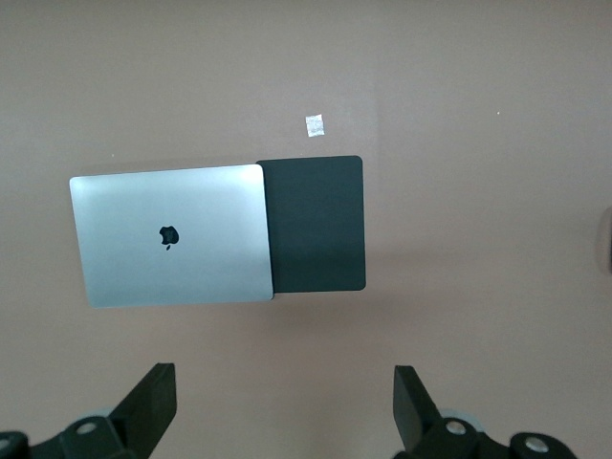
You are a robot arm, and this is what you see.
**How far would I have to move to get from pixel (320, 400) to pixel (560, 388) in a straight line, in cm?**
Roughly 38.6 centimeters in a straight line.

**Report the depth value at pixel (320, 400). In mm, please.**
The depth is 613 millimeters.

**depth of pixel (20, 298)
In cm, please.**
Close to 61.4 centimeters.

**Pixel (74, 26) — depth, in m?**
The camera is 0.542 meters from pixel (74, 26).

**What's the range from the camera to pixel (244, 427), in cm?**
Its depth is about 62.8 centimeters.

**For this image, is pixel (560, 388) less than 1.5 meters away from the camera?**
yep

